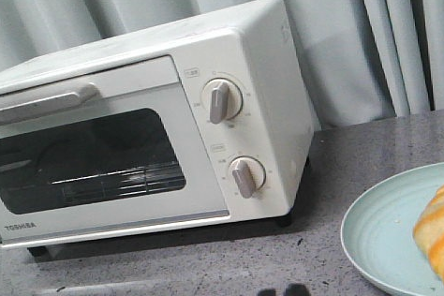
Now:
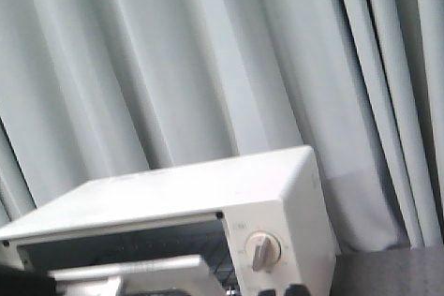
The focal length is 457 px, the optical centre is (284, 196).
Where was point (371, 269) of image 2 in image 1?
[353, 140]
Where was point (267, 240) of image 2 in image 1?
[225, 86]
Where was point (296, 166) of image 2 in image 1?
[260, 9]
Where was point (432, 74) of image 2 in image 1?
out of view
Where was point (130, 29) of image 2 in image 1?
out of view
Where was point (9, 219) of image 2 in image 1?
out of view
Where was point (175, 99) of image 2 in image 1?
out of view
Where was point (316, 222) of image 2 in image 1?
[287, 80]
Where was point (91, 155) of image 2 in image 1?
[38, 34]
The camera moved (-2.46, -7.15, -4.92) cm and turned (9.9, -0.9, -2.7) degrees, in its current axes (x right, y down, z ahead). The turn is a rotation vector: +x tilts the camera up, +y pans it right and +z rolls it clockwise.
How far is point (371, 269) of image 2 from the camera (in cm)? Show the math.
Match in image 1: (353, 140)
Lens distortion: small
Corrected for the turn = (353, 140) rotated by (-9.9, 0.9, 2.7) degrees = (361, 223)
Shift in y = 223 - 269 = -46 px
Pixels from centre = 223 - 196 = 27 px
Depth = (focal length * move down - pixels from centre * move ahead) / shift = (457 * (-7.15) - 27 * (-4.92)) / (-46) = (-3267.55 - (-132.84)) / (-46) = -3134.71 / (-46) = 68.1 cm
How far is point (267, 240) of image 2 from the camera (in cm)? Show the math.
Match in image 1: (225, 86)
Lens distortion: small
Corrected for the turn = (225, 86) rotated by (-9.9, 0.9, 2.7) degrees = (237, 165)
Shift in y = 165 - 240 = -75 px
Pixels from centre = 165 - 196 = -31 px
Depth = (focal length * move down - pixels from centre * move ahead) / shift = (457 * (-7.15) - (-31) * (-4.92)) / (-75) = (-3267.55 - 152.52) / (-75) = -3420.07 / (-75) = 45.6 cm
